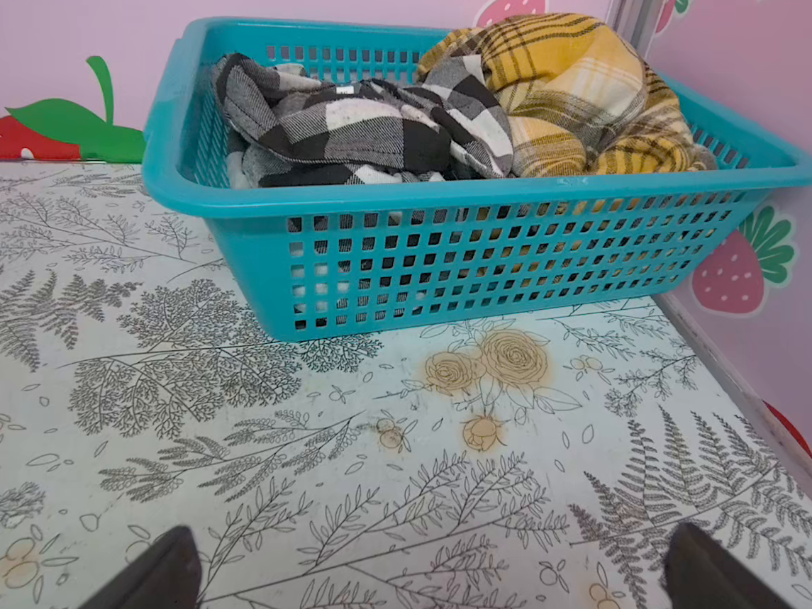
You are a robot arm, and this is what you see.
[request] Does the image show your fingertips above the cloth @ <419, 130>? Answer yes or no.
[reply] No
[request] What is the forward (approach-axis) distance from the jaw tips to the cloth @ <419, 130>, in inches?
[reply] 7.2 inches
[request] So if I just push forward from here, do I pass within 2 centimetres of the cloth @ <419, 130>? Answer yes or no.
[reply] No
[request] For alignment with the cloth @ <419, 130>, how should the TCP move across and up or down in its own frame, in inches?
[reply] Left: 0.2 inches / up: 1.7 inches
